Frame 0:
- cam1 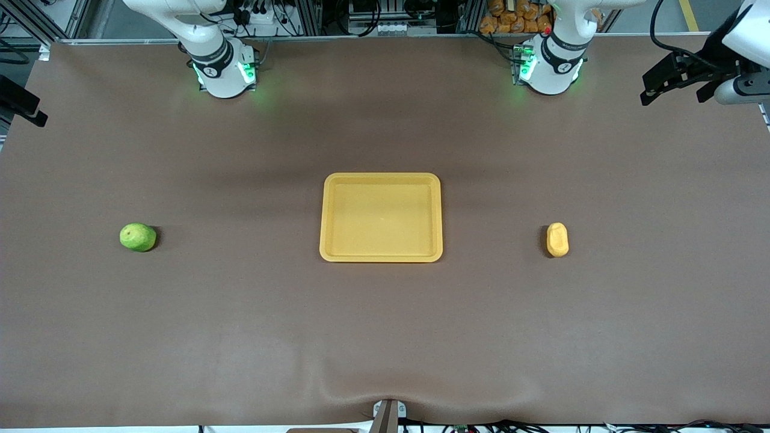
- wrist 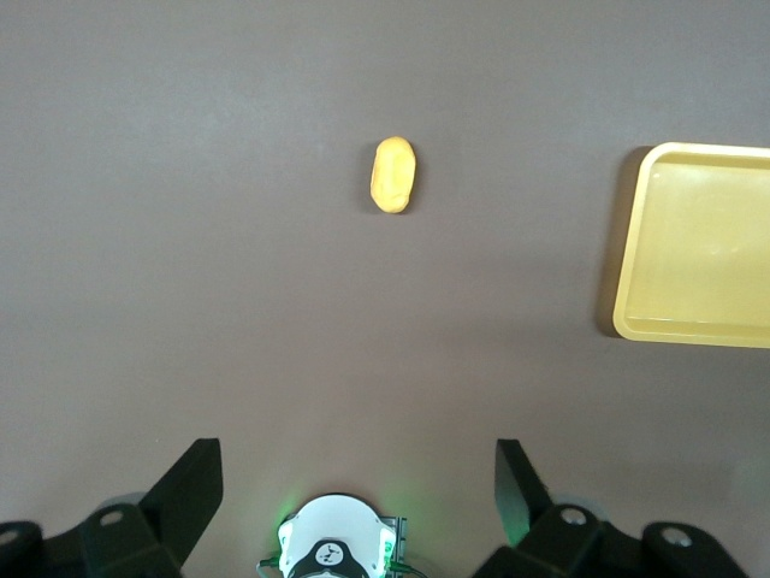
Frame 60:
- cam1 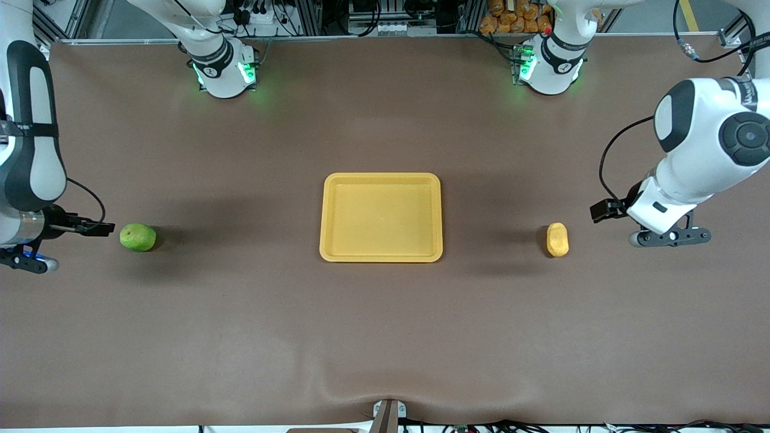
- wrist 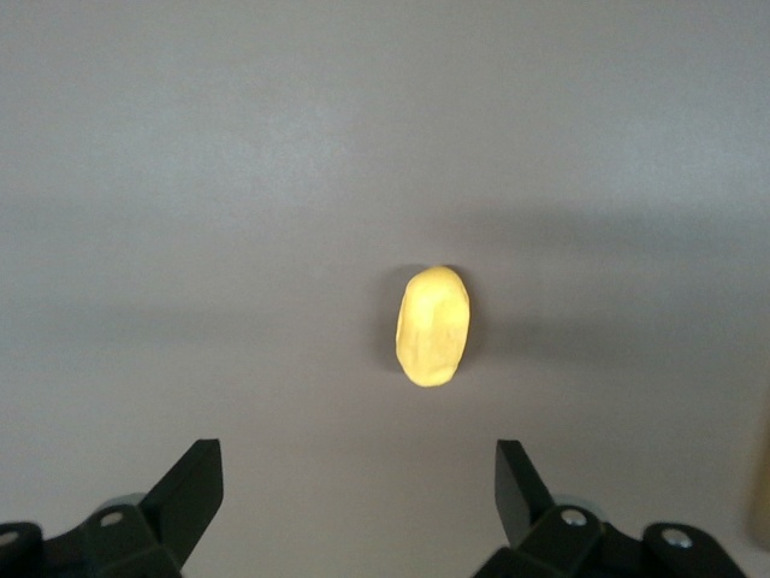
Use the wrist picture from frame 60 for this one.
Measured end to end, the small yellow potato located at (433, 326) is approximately 9.0 centimetres.
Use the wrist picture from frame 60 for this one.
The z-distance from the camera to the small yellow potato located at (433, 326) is 32.4 centimetres.
